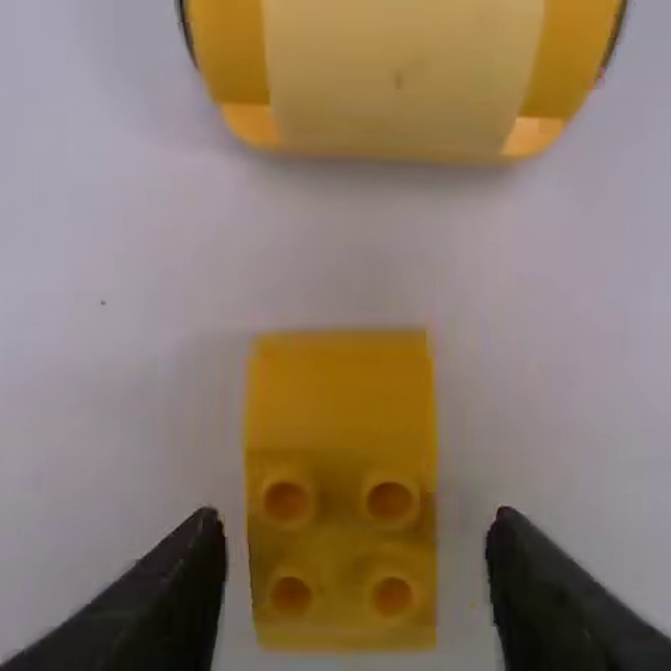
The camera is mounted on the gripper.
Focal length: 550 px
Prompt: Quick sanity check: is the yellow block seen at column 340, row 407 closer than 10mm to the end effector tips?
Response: Nope.

